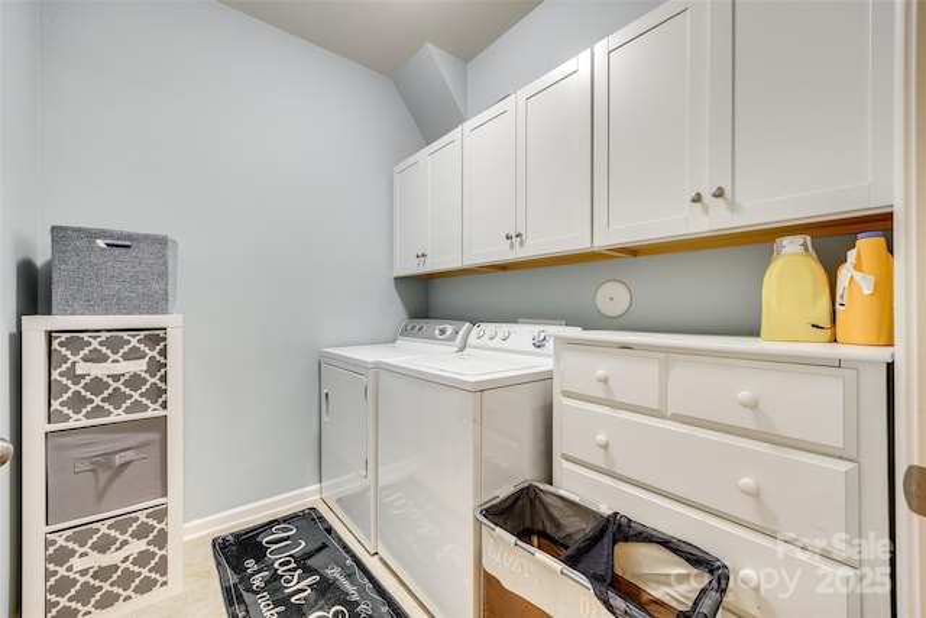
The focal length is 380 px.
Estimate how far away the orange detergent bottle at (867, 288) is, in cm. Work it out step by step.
Edges: (865, 232), (864, 345)
Real size: about 27.7 cm
Apparent size = sqrt((865 - 864)^2 + (345 - 232)^2) = 113 px
Depth = focal length * real size / apparent size = 380 * 27.7 / 113 = 93.2 cm
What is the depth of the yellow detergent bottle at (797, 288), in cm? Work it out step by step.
Edges: (797, 235), (797, 342)
Real size: about 29.7 cm
Apparent size = 342 - 235 = 107 px
Depth = focal length * real size / apparent size = 380 * 29.7 / 107 = 105.5 cm
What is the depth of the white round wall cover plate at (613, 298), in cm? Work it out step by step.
Edges: (613, 279), (613, 318)
Real size: about 17.8 cm
Apparent size = 318 - 279 = 39 px
Depth = focal length * real size / apparent size = 380 * 17.8 / 39 = 173.4 cm
